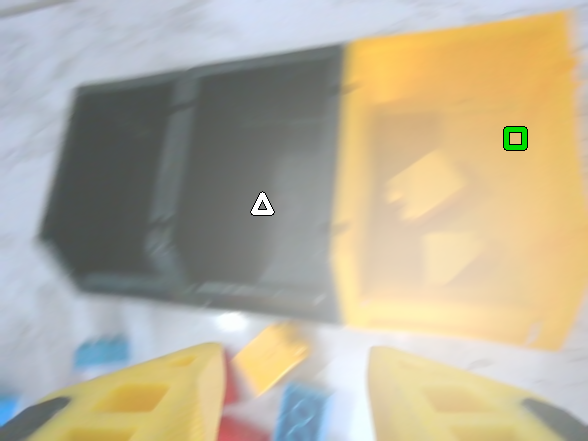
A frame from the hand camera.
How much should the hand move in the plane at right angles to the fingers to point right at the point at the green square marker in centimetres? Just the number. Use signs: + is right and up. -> [15.5, 2.0]
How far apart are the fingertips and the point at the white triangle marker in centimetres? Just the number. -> 22.6
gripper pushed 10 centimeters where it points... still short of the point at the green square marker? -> Yes
